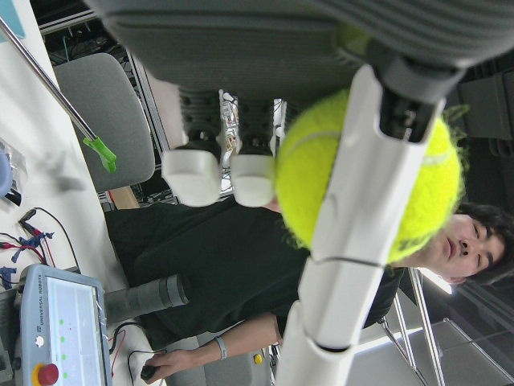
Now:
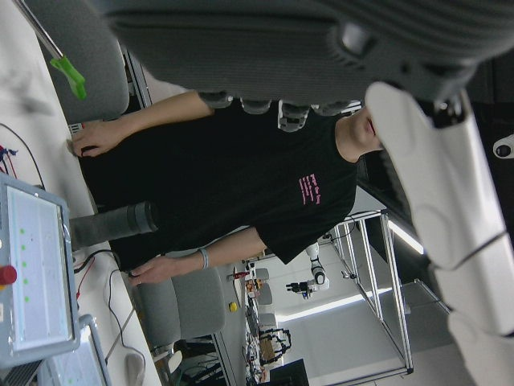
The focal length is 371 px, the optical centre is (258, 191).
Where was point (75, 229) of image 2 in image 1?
[108, 305]
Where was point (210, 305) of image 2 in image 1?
[236, 363]
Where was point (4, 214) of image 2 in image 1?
[45, 307]
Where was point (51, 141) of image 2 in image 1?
[84, 216]
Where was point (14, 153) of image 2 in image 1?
[51, 235]
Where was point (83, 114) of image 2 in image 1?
[110, 182]
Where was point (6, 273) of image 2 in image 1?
[48, 374]
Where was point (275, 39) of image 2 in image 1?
on the gripper
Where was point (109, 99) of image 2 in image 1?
[136, 166]
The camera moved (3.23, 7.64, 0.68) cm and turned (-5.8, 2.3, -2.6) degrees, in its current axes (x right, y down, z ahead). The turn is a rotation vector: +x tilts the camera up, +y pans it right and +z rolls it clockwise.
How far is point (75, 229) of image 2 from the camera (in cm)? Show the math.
Same point in image 1: (108, 305)
Lens distortion: small
Corrected for the turn = (108, 305) rotated by (5.8, -2.3, 2.6) degrees = (90, 259)
Parallax in y = 259 - 229 = 30 px
Pixels from centre = 259 - 191 = 68 px
Depth = (focal length × move down - pixels from centre × move ahead) / parallax = (371 × 7.64 - 68 × 0.68) / 30 = (2834.44 - 46.24) / 30 = 2788.2 / 30 = 92.9 cm
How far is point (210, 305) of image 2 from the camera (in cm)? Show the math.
Same point in image 1: (236, 363)
Lens distortion: small
Corrected for the turn = (236, 363) rotated by (5.8, -2.3, 2.6) degrees = (216, 318)
Parallax in y = 318 - 305 = 13 px
Pixels from centre = 318 - 191 = 127 px
Depth = (focal length × move down - pixels from centre × move ahead) / parallax = (371 × 7.64 - 127 × 0.68) / 13 = (2834.44 - 86.36) / 13 = 2748.08 / 13 = 211.4 cm
